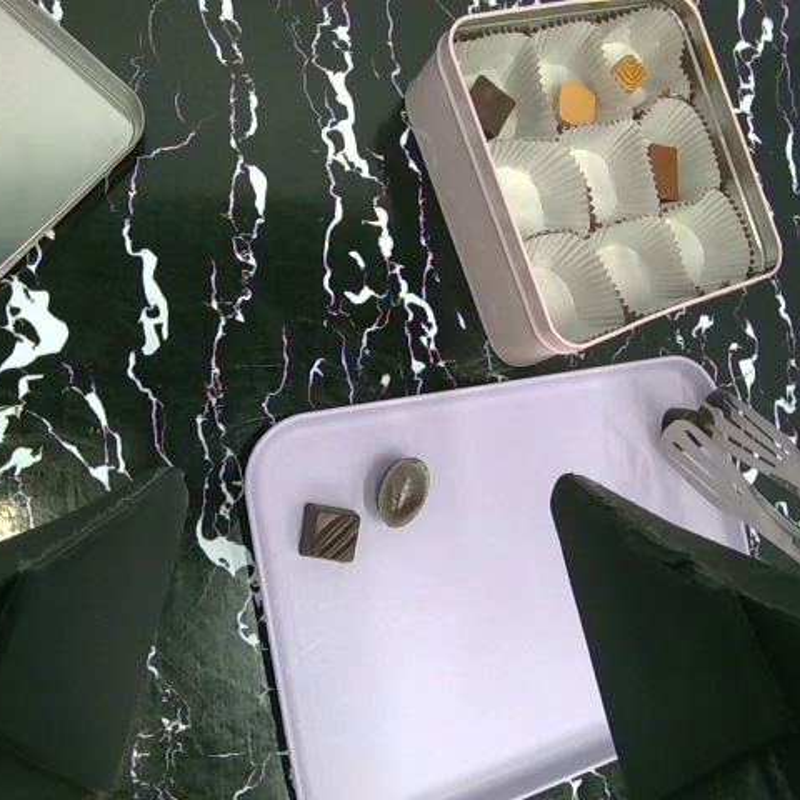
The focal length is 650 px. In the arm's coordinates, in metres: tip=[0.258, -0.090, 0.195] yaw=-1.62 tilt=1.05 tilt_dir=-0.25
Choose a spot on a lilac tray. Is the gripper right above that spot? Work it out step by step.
Lilac tray: pixel (509, 667)
Where the gripper would land: (248, 494)
Offset right in the image ≈ 0.150 m
Offset up in the image ≈ -0.093 m
Image right, in the arm's axes = (cos(yaw), sin(yaw)) = (cos(-1.62), sin(-1.62)) = (-0.049, -0.999)
Image up, in the arm's axes = (-sin(yaw), cos(yaw)) = (0.999, -0.049)
Move = offset right × image right + offset up × image up = 0.150 × (-0.049, -0.999) + (-0.093) × (0.999, -0.049) = (-0.100, -0.145) m
Target = tip + move = (0.258, -0.090) + (-0.100, -0.145) = (0.158, -0.235) m
Length of the move = √((-0.100)² + (-0.145)²) = 0.176 m
Lined up (within 0.02 m)? 0.176 ≥ 0.02, so no
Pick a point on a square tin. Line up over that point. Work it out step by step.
Square tin: pixel (509, 284)
Where the gripper would land: (248, 494)
Offset right in the image ≈ 0.128 m
Offset up in the image ≈ 0.112 m
Image right, in the arm's axes = (cos(yaw), sin(yaw)) = (cos(-1.62), sin(-1.62)) = (-0.049, -0.999)
Image up, in the arm's axes = (-sin(yaw), cos(yaw)) = (0.999, -0.049)
Move = offset right × image right + offset up × image up = 0.128 × (-0.049, -0.999) + 0.112 × (0.999, -0.049) = (0.106, -0.133) m
Target = tip + move = (0.258, -0.090) + (0.106, -0.133) = (0.364, -0.223) m
Length of the move = √(0.106² + (-0.133)²) = 0.170 m
Lined up before moving (within 0.02 m)? 0.170 ≥ 0.02, so no
